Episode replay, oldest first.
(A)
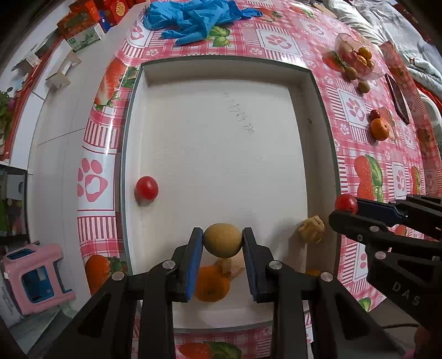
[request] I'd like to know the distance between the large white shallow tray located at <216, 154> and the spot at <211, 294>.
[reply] ~13.6 centimetres
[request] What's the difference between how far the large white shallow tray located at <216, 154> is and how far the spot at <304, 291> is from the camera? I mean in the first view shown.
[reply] ~11.1 centimetres
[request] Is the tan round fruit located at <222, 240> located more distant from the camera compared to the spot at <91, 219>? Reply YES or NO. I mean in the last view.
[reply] NO
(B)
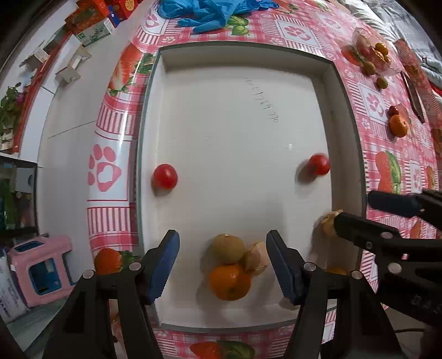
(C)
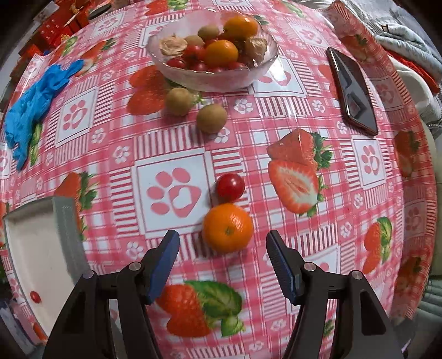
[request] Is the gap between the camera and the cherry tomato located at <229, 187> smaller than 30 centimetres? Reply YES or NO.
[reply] YES
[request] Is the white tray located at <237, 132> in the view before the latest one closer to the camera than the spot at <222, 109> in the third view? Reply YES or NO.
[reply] NO
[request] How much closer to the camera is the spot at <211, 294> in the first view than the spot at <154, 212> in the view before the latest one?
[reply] 2.2 centimetres
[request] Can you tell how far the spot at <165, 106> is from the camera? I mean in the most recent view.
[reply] ~14.1 centimetres
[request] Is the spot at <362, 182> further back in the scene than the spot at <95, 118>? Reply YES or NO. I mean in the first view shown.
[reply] YES
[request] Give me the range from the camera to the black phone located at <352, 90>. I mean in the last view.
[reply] ~17.0 centimetres
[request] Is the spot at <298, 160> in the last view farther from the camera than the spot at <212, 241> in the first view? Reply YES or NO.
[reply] YES
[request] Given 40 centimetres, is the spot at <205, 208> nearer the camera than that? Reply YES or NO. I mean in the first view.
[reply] YES
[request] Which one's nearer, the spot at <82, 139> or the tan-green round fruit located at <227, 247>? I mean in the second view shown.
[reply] the tan-green round fruit located at <227, 247>
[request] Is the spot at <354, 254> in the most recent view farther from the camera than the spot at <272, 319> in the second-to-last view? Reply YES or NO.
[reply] YES
